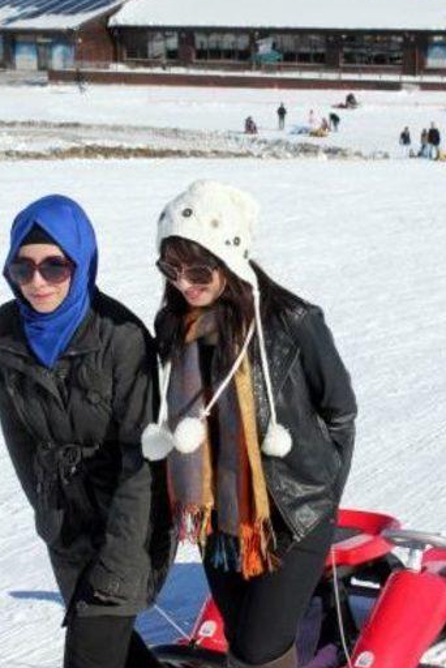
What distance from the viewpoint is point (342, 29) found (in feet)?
177

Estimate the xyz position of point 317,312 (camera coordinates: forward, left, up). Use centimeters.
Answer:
(355, -22, 5)

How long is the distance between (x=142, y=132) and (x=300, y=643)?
118 ft

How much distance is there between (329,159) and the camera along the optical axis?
31854 millimetres

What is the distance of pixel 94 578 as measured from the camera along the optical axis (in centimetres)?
361

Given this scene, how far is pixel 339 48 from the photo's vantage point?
179 ft

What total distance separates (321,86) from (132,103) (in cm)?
749

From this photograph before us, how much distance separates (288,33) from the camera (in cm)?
5490

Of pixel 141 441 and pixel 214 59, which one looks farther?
pixel 214 59

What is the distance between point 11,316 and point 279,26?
52208 millimetres

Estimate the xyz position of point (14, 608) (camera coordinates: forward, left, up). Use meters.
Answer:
(5.60, 0.76, -1.01)

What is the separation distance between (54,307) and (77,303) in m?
0.06

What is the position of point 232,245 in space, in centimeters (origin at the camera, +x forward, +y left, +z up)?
(346, -2, 20)

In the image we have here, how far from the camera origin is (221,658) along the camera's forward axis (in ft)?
14.8

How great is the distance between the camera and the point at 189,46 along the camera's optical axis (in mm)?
56768

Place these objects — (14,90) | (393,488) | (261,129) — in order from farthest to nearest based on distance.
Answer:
(14,90) > (261,129) > (393,488)

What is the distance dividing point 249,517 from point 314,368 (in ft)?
1.23

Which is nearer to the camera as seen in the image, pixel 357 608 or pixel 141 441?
pixel 141 441

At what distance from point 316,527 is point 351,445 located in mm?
246

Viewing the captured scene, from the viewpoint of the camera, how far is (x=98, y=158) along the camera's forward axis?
3061 centimetres

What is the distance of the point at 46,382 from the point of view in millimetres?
3549

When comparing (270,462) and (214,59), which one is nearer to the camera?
(270,462)

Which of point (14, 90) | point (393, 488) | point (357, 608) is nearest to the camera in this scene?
point (357, 608)
